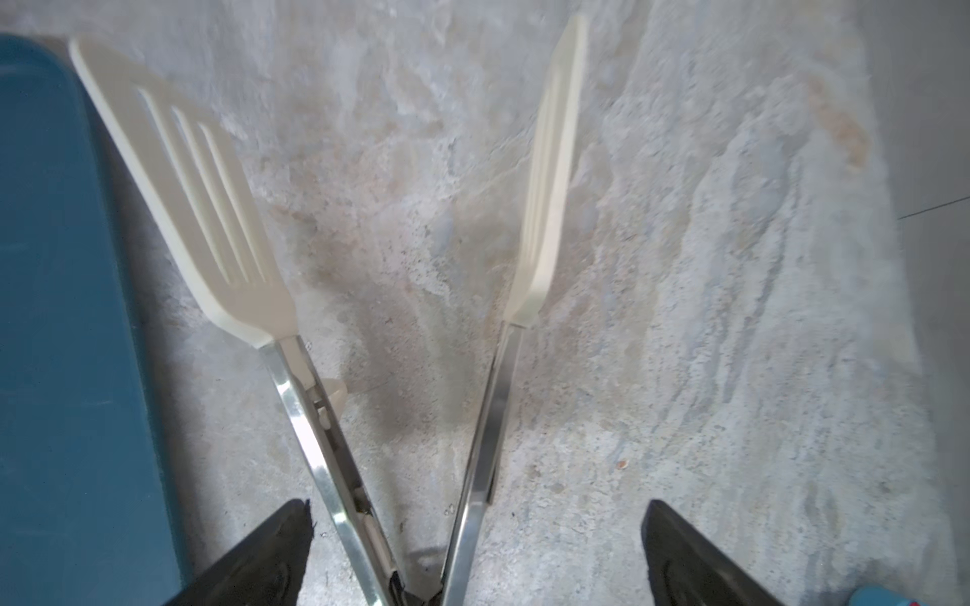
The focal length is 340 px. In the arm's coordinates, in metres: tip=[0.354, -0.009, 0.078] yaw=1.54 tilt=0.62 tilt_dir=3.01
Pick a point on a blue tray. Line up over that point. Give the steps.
Blue tray: pixel (89, 520)
Spot straight below the gripper: (453, 465)
Gap right in the picture: about -0.149 m
Gap up in the picture: about -0.016 m
Picture right, in the arm's axes = (cos(yaw), sin(yaw)) = (cos(1.54), sin(1.54)) = (0.031, 1.000)
Picture up, in the arm's axes = (-sin(yaw), cos(yaw)) = (-1.000, 0.031)
Move = gap right * picture right + gap up * picture up = -0.149 * (0.031, 1.000) + (-0.016) * (-1.000, 0.031) = (0.011, -0.149) m
New position = tip + move = (0.354, -0.009) + (0.011, -0.149) = (0.365, -0.158) m
Length of the move = sqrt(0.011^2 + (-0.149)^2) = 0.149 m
Already lined up (within 0.02 m)? 0.149 >= 0.02, so no
